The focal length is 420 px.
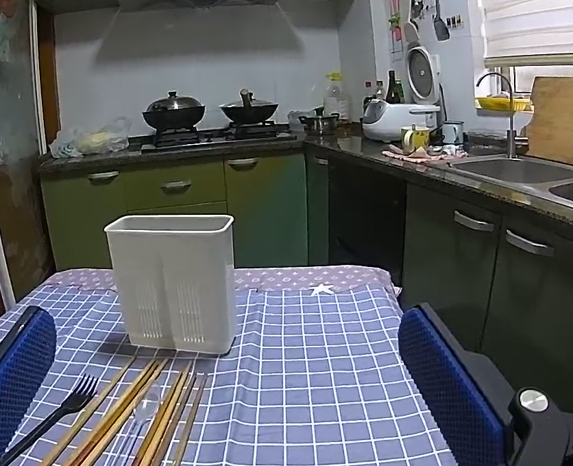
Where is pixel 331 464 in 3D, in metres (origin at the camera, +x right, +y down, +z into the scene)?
(0.045, 0.199, 0.325)

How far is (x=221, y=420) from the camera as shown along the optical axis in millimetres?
380

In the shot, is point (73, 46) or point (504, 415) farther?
point (73, 46)

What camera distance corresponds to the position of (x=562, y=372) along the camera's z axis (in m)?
0.67

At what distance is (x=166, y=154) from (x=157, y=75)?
0.68 meters

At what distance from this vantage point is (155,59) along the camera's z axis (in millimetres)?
2181

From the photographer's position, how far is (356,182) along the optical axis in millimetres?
1538

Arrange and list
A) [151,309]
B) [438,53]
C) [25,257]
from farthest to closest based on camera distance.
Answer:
[438,53] > [25,257] > [151,309]

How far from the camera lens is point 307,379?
444mm

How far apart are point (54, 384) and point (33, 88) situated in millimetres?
1873

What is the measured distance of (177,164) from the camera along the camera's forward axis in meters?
1.88

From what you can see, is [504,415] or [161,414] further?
[161,414]

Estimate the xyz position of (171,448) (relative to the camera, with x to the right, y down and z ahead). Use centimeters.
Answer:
(-9.7, 19.9, 34.0)

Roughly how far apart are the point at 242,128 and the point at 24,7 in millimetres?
1302

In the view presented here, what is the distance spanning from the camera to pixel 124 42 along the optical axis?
210.2 cm

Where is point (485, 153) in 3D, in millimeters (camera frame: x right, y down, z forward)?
(690, -253, 1317)

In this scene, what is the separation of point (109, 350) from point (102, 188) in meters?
1.50

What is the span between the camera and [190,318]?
47.8 centimetres

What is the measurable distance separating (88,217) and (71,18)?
3.969 ft

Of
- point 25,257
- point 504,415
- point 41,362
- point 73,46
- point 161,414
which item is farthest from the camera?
point 73,46

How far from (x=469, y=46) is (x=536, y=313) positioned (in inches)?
48.60

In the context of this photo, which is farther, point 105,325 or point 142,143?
point 142,143

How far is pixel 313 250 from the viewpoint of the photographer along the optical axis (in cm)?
211.0
